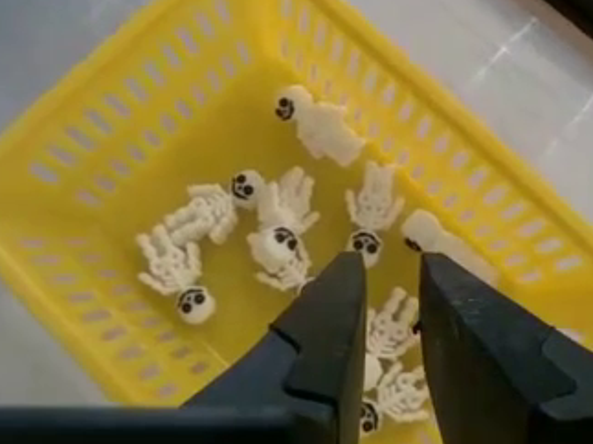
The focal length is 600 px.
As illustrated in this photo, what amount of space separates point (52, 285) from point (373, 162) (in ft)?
0.343

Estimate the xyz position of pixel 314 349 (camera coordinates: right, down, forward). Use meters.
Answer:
(0.002, 0.015, 0.071)

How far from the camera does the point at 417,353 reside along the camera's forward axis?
19.4 cm

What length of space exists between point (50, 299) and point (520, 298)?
0.139 meters

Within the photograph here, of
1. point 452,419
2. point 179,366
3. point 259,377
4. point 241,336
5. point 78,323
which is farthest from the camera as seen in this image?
point 241,336

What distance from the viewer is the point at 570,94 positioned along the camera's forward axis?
213mm

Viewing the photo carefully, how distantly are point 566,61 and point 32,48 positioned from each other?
20.0cm

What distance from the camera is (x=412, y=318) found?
194 millimetres

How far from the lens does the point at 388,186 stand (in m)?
0.200

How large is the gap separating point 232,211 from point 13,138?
0.225 ft

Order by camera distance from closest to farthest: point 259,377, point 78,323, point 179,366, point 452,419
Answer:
1. point 259,377
2. point 452,419
3. point 78,323
4. point 179,366

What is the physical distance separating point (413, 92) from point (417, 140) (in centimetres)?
2.0

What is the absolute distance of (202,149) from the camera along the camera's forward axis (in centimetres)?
21.0

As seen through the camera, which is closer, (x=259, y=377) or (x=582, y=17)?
(x=259, y=377)

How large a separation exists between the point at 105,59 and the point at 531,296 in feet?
0.478

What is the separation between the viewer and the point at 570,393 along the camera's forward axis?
2.36 inches

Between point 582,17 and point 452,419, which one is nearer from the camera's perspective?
point 452,419

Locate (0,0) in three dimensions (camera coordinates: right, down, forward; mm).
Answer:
(-110, -83, 229)

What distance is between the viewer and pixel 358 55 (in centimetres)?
17.0

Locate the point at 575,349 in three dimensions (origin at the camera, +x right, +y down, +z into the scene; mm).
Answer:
(33, 15, 69)

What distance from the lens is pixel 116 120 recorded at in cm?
18.2

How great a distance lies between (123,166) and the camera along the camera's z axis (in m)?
0.198
